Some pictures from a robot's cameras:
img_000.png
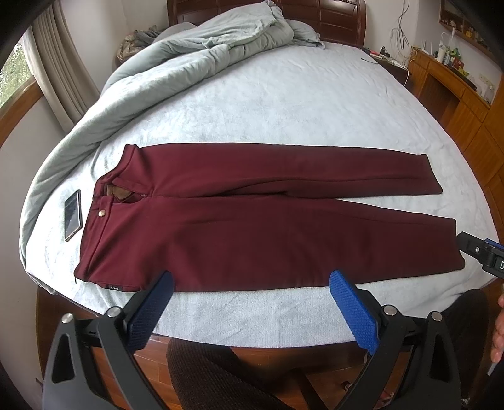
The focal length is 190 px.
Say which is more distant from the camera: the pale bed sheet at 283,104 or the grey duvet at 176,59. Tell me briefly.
My answer is the grey duvet.
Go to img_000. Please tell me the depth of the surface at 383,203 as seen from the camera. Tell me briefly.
The surface at 383,203 sits about 35.1cm away.
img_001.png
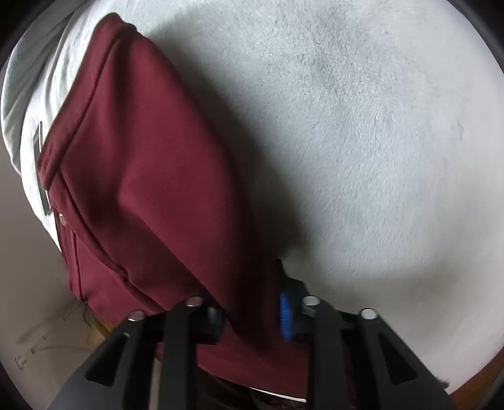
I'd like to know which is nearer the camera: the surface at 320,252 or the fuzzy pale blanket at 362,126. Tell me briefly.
Going with the fuzzy pale blanket at 362,126.
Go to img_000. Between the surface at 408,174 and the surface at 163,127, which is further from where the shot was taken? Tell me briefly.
The surface at 163,127 sits farther back.
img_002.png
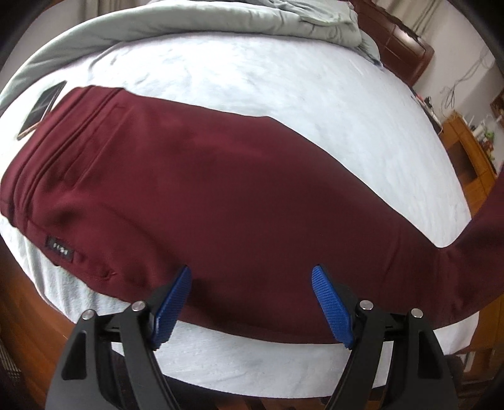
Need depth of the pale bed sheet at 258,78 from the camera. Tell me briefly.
Around 30.8cm.
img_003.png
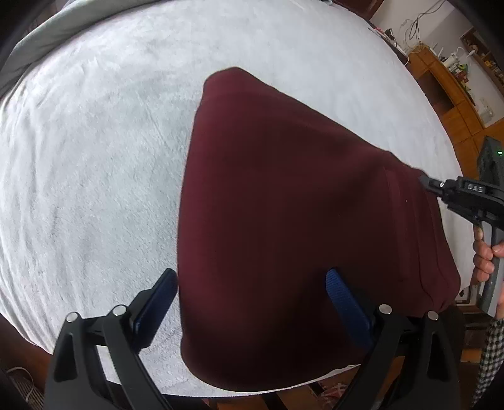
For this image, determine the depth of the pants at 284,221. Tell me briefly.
Roughly 14.5cm.
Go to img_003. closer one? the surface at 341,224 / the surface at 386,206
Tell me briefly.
The surface at 341,224 sits closer.
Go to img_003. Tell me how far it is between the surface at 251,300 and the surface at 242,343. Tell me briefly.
They're about 3.2cm apart.
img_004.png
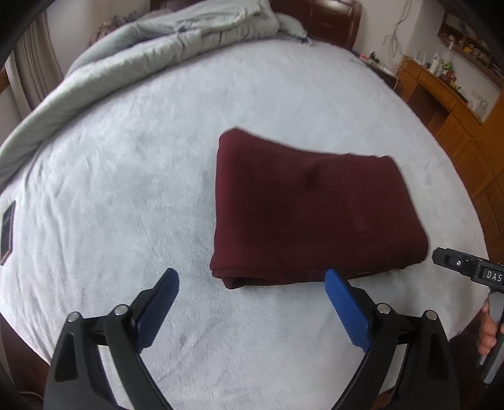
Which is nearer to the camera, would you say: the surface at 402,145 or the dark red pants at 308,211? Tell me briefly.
That would be the dark red pants at 308,211.
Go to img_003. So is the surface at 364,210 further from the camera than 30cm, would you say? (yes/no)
no
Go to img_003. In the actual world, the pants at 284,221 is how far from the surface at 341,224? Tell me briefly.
Best guess: 5.7cm.
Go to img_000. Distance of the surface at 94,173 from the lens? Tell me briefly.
The depth is 44.4cm.
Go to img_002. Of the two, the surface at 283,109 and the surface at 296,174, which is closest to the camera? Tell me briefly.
The surface at 296,174 is nearer.
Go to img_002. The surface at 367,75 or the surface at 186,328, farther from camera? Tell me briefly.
The surface at 367,75 is farther.
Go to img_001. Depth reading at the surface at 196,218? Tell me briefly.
Roughly 8.1cm.
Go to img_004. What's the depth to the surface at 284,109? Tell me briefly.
Around 42.4cm.
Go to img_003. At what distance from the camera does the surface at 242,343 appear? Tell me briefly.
Depth: 11.3cm.
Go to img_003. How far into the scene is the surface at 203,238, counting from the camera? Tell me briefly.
Maybe 12.7cm.
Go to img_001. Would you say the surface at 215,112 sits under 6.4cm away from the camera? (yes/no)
no
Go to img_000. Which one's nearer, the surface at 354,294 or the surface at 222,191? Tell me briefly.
The surface at 354,294 is in front.
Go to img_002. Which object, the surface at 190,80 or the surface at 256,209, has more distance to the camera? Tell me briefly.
Farther: the surface at 190,80
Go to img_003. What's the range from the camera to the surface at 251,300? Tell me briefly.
It's about 12.0cm away.
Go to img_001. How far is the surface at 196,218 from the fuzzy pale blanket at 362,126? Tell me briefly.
Close to 9.0cm.
